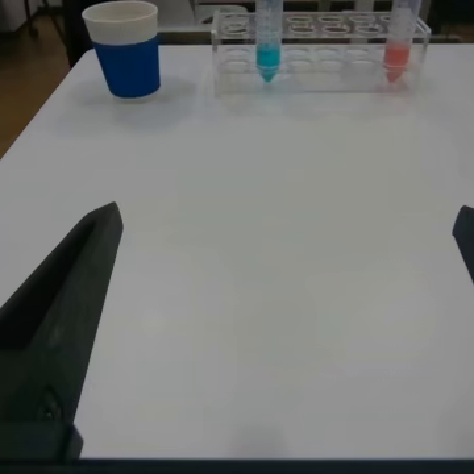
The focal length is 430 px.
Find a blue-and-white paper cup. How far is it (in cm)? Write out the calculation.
Pixel: (128, 73)
Endpoints: (95, 50), (157, 48)
Apparent span = √((157 - 95)² + (50 - 48)²) = 62 px
True span ≈ 6.4 cm
Depth = focal length × true span / apparent span = 430 × 6.4 / 62 = 44.4 cm
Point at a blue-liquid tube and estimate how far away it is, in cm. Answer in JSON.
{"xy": [269, 46], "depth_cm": 47.0}
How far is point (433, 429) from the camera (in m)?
0.22
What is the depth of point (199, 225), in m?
0.33
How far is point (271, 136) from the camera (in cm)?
43.1
